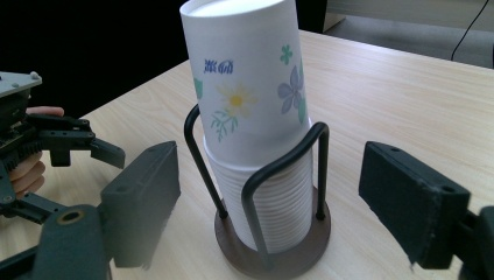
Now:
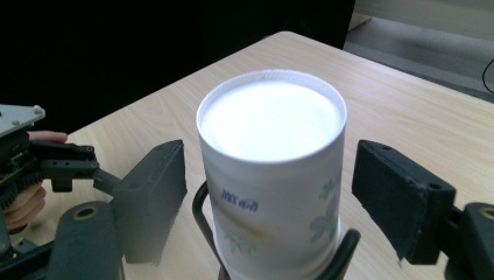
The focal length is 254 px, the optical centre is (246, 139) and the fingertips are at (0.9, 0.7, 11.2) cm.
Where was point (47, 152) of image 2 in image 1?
[44, 124]
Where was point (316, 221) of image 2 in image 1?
[282, 86]
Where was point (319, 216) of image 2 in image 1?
[284, 83]
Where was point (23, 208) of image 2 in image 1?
[25, 178]
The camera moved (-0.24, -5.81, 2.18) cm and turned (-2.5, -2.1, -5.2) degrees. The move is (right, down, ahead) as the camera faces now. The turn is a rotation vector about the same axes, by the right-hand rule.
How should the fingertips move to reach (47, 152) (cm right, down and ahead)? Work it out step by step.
Same point in image 1: (44, 124)
Lens distortion: small
Corrected for the turn = (44, 124) rotated by (2.5, 2.1, 5.2) degrees = (60, 96)
Disparity in y = 96 - 152 = -56 px
Pixels from centre = 96 - 139 = -43 px
Depth = (focal length · move down - pixels from centre · move ahead) / disparity = (254 · (-5.81) - (-43) · 2.18) / (-56) = (-1475.74 - (-93.74)) / (-56) = -1382 / (-56) = 24.7 cm
Right of the camera ≈ -19.6 cm
Down from the camera ≈ 1.3 cm
From the fingertips = (right, down, depth) - fingertips = (-19.6, 1.3, 24.7) - (0.9, 0.7, 11.2) = (-20.5, 0.6, 13.5) cm
Would the fingertips close on that exact spot? no
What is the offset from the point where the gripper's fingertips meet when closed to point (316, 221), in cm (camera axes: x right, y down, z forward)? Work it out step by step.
Same point in image 1: (282, 86)
Lens distortion: small
Corrected for the turn = (282, 86) rotated by (2.5, 2.1, 5.2) degrees = (297, 78)
Disparity in y = 78 - 221 = -143 px
Pixels from centre = 78 - 139 = -61 px
Depth = (focal length · move down - pixels from centre · move ahead) / disparity = (254 · (-5.81) - (-61) · 2.18) / (-143) = (-1475.74 - (-132.98)) / (-143) = -1342.76 / (-143) = 9.4 cm
Right of the camera = (x - centre x) · depth / focal length = (316 - 246) · 9.4 / 254 = 2.6 cm
Down from the camera = (y - centre y) · depth / focal length = (221 - 139) · 9.4 / 254 = 3.0 cm
From the fingertips = (right, down, depth) - fingertips = (2.6, 3.0, 9.4) - (0.9, 0.7, 11.2) = (1.7, 2.3, -1.8) cm
Would the fingertips close on that exact spot? maybe
